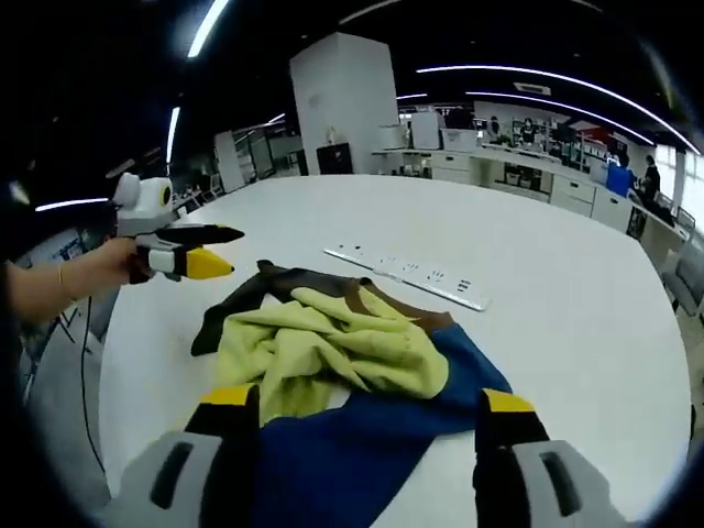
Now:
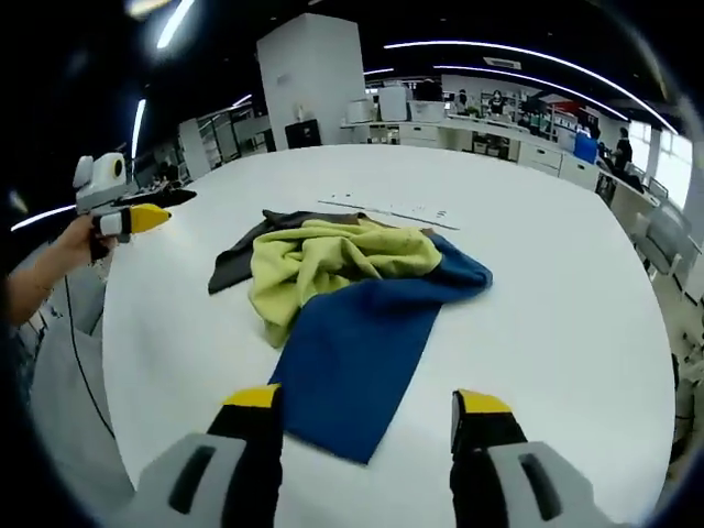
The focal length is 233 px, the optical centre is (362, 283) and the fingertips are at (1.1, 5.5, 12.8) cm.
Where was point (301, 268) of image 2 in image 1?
[269, 370]
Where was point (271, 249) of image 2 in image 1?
[238, 336]
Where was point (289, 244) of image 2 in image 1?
[263, 331]
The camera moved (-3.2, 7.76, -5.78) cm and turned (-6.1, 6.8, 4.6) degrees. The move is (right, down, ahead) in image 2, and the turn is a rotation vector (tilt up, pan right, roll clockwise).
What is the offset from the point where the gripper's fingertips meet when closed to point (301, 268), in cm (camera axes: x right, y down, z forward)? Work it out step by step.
Match in image 1: (269, 370)
Lens distortion: too large to triangulate
Depth ≈ 21.3 cm
Right of the camera = (x − centre x) × depth ÷ focal length = (301 − 362) × 21.3 ÷ 233 = -5.6 cm
Down from the camera = (y − centre y) × depth ÷ focal length = (268 − 283) × 21.3 ÷ 233 = -1.4 cm
From the fingertips = (right, down, depth) − fingertips = (-5.6, -1.4, 21.3) − (1.1, 5.5, 12.8) = (-6.7, -6.9, 8.5) cm
Between the fingers? no
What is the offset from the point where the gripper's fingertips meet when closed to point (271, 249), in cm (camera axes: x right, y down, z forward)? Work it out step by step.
Match in image 1: (238, 336)
Lens distortion: too large to triangulate
Depth ≈ 23.6 cm
Right of the camera ≈ -9.9 cm
Down from the camera ≈ -3.7 cm
From the fingertips = (right, down, depth) − fingertips = (-9.9, -3.7, 23.6) − (1.1, 5.5, 12.8) = (-11.0, -9.2, 10.8) cm
Between the fingers? no
